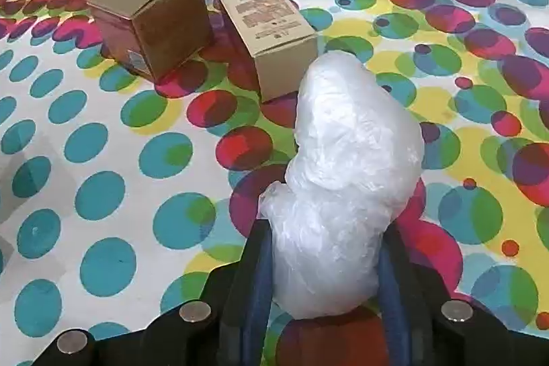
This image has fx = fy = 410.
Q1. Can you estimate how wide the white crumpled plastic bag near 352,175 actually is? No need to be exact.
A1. 3 cm

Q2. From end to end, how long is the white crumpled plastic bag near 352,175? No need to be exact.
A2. 7 cm

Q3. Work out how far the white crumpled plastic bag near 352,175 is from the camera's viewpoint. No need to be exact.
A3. 10 cm

